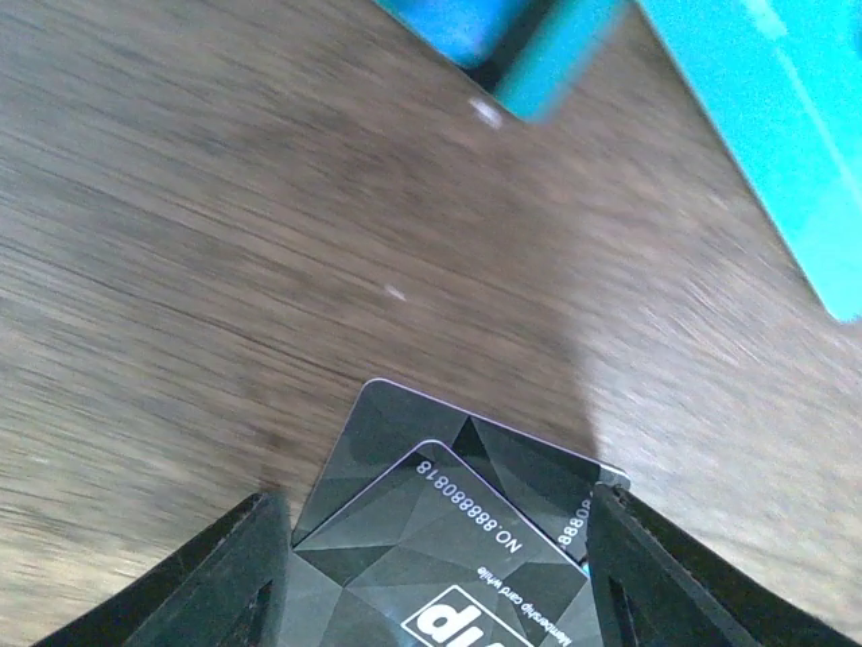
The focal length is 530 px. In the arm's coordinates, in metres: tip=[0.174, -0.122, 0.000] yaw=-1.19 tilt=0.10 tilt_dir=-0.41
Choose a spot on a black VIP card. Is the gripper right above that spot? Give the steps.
Black VIP card: at (428, 560)
Going straight down, the gripper lands at: (439, 520)
Gap right in the picture ≈ -0.003 m
Gap up in the picture ≈ -0.006 m
Picture right, in the arm's axes = (cos(yaw), sin(yaw)) = (cos(-1.19), sin(-1.19)) = (0.372, -0.928)
Picture up, in the arm's axes = (-sin(yaw), cos(yaw)) = (0.928, 0.372)
Move = gap right · picture right + gap up · picture up = -0.003 · (0.372, -0.928) + (-0.006) · (0.928, 0.372) = (-0.007, 0.001) m
Target = tip + move = (0.174, -0.122) + (-0.007, 0.001) = (0.167, -0.121) m
Distance to move = √((-0.007)² + 0.001²) = 0.007 m
Lined up (within 0.02 m)? 0.007 < 0.02, so yes
